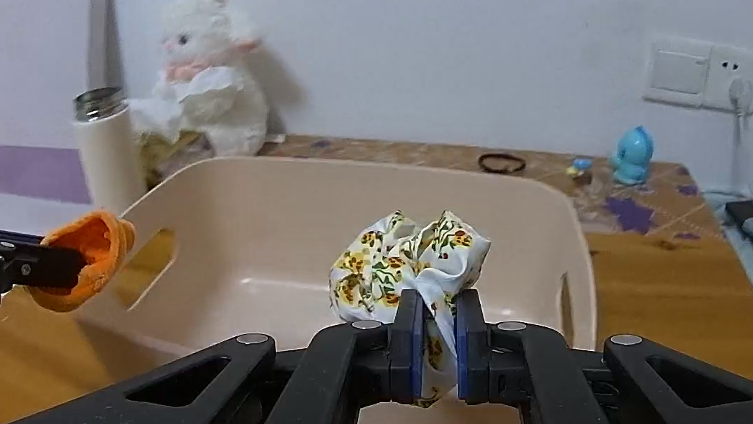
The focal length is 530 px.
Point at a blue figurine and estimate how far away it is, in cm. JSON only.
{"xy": [631, 156], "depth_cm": 60.3}
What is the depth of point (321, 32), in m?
0.655
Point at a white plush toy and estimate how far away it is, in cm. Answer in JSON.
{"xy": [206, 90], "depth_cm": 56.4}
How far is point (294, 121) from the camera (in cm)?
71.8
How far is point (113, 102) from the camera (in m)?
0.431
